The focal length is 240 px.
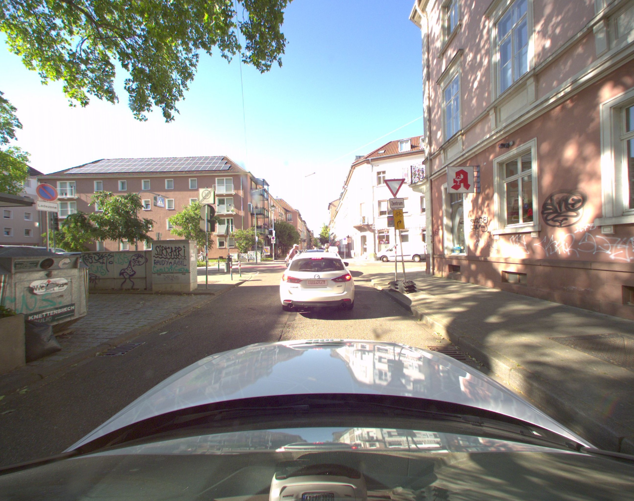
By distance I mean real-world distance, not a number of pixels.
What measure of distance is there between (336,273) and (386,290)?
3.44m

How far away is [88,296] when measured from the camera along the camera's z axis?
489 centimetres

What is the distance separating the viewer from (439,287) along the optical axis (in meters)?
7.52

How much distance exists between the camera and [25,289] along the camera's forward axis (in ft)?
12.4

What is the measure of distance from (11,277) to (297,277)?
14.8ft

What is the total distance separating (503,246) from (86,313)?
994cm

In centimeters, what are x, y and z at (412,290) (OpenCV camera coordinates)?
(285, 127, 742)

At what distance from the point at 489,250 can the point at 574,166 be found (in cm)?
290

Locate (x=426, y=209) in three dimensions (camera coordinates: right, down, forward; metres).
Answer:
(4.83, -1.78, 10.89)

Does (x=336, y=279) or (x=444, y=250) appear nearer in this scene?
(x=336, y=279)

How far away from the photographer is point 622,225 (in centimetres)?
391

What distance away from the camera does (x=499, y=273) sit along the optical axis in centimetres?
656

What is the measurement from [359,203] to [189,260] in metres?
24.7

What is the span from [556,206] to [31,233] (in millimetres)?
66182

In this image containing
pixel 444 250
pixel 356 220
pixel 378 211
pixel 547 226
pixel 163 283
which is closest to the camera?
pixel 547 226

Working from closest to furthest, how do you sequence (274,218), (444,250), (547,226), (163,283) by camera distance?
(547,226) → (163,283) → (444,250) → (274,218)

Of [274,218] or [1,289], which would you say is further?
[274,218]

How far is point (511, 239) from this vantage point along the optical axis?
618 cm

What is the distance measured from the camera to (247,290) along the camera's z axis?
9.20m

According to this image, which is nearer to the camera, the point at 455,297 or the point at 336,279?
the point at 336,279

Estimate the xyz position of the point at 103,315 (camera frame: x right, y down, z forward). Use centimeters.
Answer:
(-522, 158, 569)

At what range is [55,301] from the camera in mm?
4197

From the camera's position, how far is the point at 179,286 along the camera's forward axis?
28.4ft
